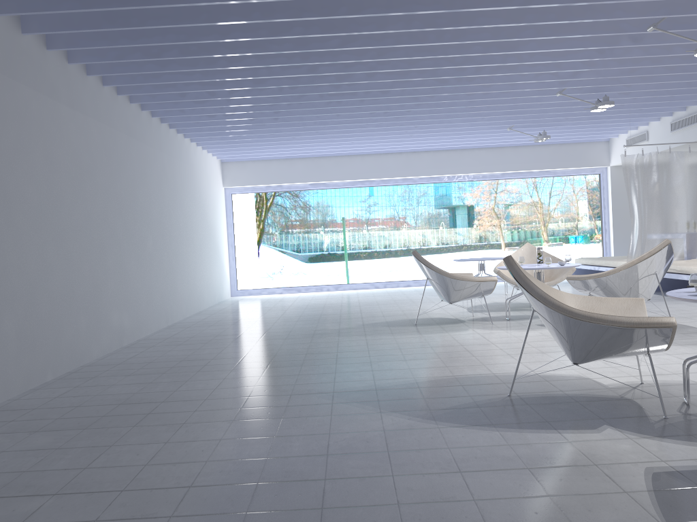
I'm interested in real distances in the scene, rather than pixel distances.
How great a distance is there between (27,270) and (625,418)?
3.77 m

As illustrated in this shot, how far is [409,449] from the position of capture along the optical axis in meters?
2.50

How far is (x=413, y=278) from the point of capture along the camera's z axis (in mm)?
12733

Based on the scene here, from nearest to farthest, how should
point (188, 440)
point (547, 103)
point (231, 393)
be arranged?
point (188, 440) < point (231, 393) < point (547, 103)

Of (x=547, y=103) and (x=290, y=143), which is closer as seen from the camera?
(x=547, y=103)

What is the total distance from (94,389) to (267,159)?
7409 mm

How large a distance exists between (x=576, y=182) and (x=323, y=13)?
387 inches

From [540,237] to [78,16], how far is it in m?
10.4

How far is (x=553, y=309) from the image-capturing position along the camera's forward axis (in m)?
2.83

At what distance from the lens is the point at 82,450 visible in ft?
8.91

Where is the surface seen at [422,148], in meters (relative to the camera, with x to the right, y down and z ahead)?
(1.33, -2.03, 10.86)

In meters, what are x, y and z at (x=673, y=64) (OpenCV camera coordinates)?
(3.21, -1.94, 5.96)

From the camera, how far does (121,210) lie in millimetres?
5905

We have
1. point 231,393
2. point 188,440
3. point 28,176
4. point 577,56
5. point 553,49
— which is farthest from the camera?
point 577,56

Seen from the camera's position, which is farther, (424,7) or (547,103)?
(547,103)

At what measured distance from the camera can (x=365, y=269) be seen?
12.7 m

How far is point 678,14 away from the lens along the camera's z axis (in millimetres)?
4560

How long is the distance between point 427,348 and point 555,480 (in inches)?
106

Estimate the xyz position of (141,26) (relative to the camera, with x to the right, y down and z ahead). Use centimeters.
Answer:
(-145, -164, 421)

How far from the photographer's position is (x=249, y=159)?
1086 cm

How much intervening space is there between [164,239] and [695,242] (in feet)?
22.9

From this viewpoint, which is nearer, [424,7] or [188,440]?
[188,440]

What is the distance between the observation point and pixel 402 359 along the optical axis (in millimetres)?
4385
